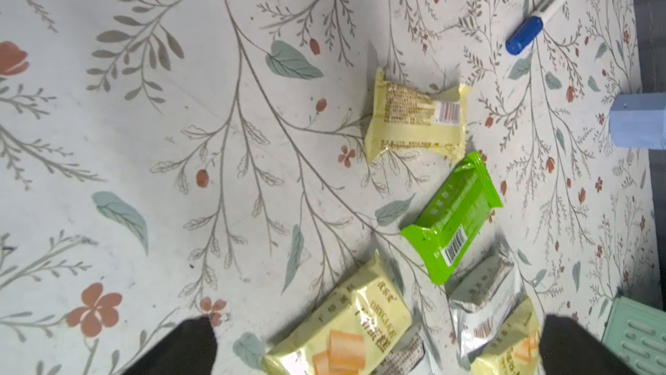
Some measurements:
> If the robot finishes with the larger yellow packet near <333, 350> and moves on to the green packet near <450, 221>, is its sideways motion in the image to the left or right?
right
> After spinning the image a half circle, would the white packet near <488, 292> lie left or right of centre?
left
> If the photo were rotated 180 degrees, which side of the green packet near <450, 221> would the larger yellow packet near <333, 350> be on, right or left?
right
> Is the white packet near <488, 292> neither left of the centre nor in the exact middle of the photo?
yes
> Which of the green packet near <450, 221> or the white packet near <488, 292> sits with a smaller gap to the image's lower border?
the white packet
